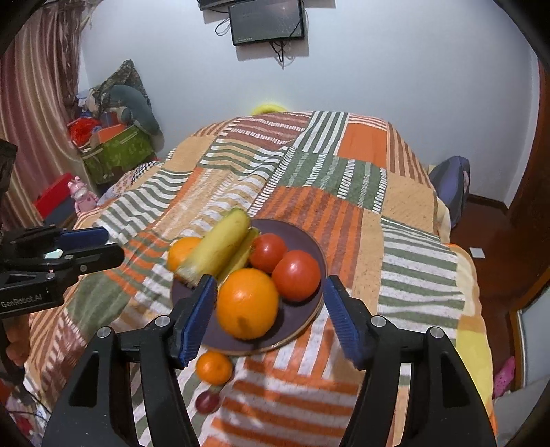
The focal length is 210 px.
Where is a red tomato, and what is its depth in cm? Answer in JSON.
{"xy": [296, 276], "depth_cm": 19.5}
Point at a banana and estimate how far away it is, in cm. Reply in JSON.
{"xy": [212, 253], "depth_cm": 20.8}
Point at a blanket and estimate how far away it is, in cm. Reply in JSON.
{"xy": [340, 176], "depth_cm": 36.3}
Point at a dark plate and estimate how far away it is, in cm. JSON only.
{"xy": [293, 318], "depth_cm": 19.9}
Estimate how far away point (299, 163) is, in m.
0.42
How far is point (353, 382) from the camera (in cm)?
15.0
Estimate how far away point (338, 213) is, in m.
0.34
